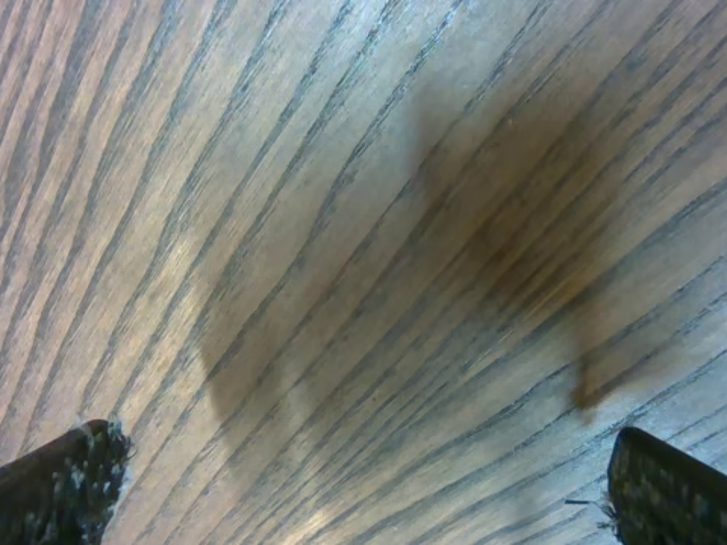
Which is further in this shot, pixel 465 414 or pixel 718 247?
pixel 465 414

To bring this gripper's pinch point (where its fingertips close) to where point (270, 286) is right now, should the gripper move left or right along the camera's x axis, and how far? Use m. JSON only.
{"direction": "left", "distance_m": 0.024}

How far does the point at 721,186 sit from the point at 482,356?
5.6 centimetres

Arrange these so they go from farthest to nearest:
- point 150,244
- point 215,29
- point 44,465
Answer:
point 150,244 > point 215,29 > point 44,465

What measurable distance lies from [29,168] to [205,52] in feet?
0.190

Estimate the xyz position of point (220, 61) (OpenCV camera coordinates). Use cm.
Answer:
(-3.0, -4.4, 10.3)

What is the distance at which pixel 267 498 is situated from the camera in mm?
137

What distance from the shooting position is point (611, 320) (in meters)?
0.099

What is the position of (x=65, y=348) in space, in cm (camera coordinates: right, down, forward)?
(-8.3, 2.2, 13.9)

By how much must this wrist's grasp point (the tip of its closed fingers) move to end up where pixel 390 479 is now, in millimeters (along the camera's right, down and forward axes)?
(5, 18, 30)

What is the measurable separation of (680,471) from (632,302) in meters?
0.034

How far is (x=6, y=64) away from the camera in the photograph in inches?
4.57

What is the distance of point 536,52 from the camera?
8.8 centimetres

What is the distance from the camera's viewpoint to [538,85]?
0.089m

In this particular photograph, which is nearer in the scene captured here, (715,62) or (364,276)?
(715,62)

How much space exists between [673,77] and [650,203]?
0.022 meters

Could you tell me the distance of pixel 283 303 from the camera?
11.7cm

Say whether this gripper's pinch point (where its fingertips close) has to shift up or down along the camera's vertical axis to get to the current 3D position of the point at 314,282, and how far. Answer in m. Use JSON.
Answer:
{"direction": "up", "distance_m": 0.032}

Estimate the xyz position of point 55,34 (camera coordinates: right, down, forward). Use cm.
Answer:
(-6.9, -5.4, 11.1)

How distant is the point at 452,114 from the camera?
9.5 centimetres

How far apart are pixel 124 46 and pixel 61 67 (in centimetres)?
1.8

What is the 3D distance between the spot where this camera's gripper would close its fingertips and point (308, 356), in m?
0.032

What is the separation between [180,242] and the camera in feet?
0.390

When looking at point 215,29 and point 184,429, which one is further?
point 184,429

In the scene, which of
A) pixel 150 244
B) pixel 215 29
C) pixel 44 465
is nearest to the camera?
pixel 44 465

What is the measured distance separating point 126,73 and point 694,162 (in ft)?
0.384

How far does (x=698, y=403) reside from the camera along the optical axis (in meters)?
0.100
